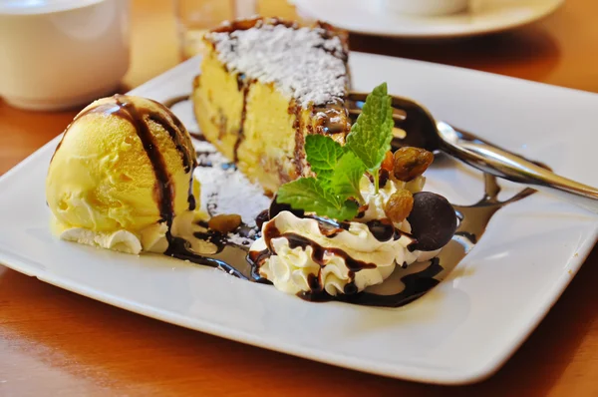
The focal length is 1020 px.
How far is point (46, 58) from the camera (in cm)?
47.3
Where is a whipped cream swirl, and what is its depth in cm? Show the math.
Location: (337, 246)
Endpoints: (257, 266), (409, 230)
Size in pixels = √((409 - 257)² + (266 - 230)²) = 156 px
Actual size ≈ 5.1 cm
Distance from the camera = focal length · actual size / size in pixels = 1020 · 5.1 / 156 = 33.3 cm
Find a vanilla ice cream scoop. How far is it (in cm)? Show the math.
Location: (122, 177)
Endpoints: (88, 242), (159, 105)
Size in pixels = √((159 - 88)² + (242 - 105)²) = 154 px
Actual size ≈ 5.5 cm
Distance from the camera = focal length · actual size / size in pixels = 1020 · 5.5 / 154 = 36.4 cm
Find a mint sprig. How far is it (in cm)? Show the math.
Location: (344, 163)
Endpoints: (305, 210), (390, 98)
Size in pixels = √((390 - 305)² + (210 - 98)²) = 141 px
Actual size ≈ 4.6 cm
Distance from the camera = focal length · actual size / size in pixels = 1020 · 4.6 / 141 = 33.3 cm
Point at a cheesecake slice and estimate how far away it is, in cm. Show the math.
Location: (272, 94)
Endpoints: (244, 172), (296, 24)
Size in pixels = √((296 - 244)² + (172 - 24)²) = 157 px
Actual size ≈ 6.8 cm
Distance from the camera = focal length · actual size / size in pixels = 1020 · 6.8 / 157 = 44.2 cm
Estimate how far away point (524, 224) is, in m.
0.359
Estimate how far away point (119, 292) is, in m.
0.326
